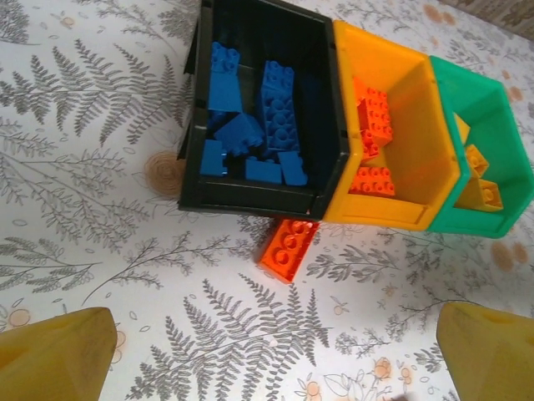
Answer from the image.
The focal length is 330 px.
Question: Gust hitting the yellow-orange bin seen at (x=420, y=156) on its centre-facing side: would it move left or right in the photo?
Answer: Right.

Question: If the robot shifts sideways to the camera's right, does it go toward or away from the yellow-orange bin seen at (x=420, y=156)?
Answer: Toward.

